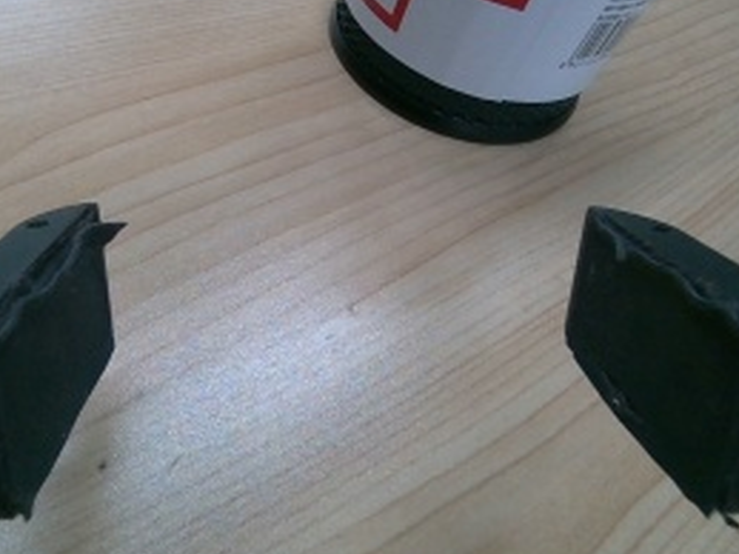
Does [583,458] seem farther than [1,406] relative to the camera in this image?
Yes

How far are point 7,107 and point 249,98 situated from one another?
6.2 cm

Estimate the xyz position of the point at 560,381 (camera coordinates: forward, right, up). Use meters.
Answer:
(0.145, 0.042, -0.023)

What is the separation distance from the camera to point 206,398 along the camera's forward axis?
0.391 feet

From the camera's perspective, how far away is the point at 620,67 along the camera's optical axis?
22.5cm

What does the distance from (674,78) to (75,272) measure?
0.222m

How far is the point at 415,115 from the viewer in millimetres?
177

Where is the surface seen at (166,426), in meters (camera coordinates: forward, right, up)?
(0.114, -0.038, -0.028)

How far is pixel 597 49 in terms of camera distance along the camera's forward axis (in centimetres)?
16.3

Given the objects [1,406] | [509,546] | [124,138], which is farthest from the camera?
[124,138]

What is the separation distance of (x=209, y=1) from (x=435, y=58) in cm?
7.6

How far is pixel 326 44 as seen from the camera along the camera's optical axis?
0.617 ft

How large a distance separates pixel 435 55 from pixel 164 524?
0.414 feet

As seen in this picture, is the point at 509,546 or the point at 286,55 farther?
the point at 286,55

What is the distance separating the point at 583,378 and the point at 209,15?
0.144m

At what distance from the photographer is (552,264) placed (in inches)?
6.46

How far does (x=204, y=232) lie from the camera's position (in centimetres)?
13.9

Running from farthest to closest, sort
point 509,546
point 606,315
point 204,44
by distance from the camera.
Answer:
point 204,44, point 509,546, point 606,315

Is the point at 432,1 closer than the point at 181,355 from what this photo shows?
No

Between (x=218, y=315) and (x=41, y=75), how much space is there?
0.272ft

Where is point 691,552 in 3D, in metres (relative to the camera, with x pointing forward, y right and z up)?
(0.132, 0.063, -0.054)

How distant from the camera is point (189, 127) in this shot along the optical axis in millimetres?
155

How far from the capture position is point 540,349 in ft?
0.486
